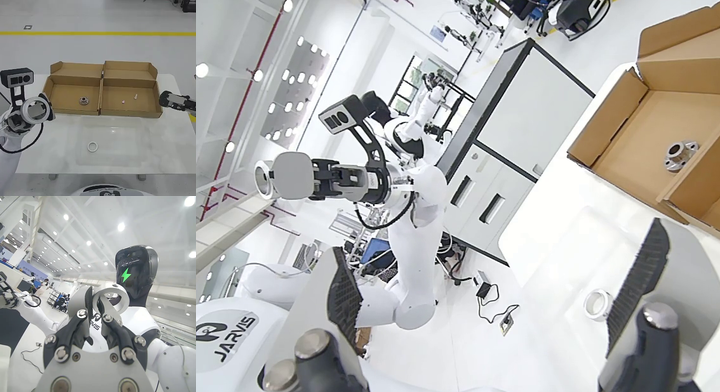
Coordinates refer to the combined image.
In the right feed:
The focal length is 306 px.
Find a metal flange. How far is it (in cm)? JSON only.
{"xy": [679, 153], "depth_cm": 45.5}
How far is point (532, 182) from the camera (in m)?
1.09
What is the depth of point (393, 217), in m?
0.51
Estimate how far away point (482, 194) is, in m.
1.04
